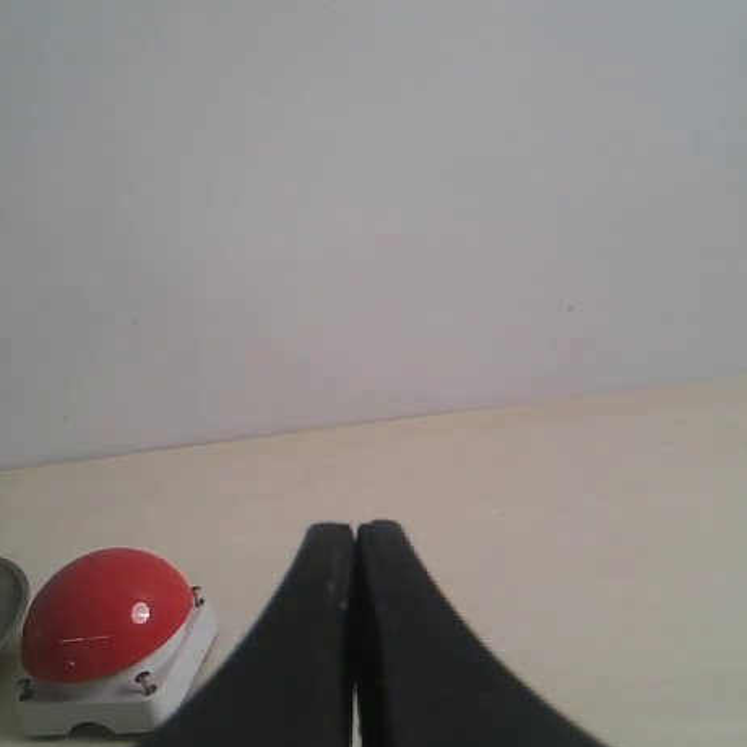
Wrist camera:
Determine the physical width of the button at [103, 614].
10.1 centimetres
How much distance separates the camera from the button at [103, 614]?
40.9 centimetres
